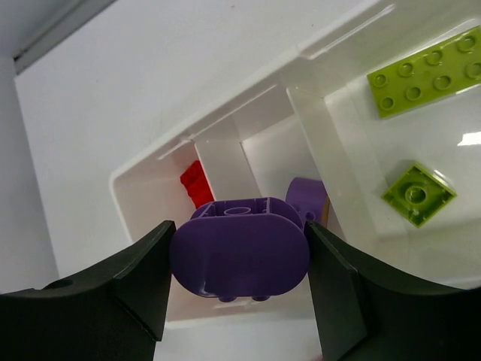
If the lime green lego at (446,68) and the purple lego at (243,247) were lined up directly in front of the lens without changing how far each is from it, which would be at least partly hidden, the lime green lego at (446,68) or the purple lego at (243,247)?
the lime green lego

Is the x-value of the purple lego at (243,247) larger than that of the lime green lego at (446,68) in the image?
no

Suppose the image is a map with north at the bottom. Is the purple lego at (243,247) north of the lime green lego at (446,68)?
yes

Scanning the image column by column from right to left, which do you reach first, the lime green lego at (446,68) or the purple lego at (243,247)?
the lime green lego

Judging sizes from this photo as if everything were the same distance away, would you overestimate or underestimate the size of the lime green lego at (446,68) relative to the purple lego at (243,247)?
underestimate

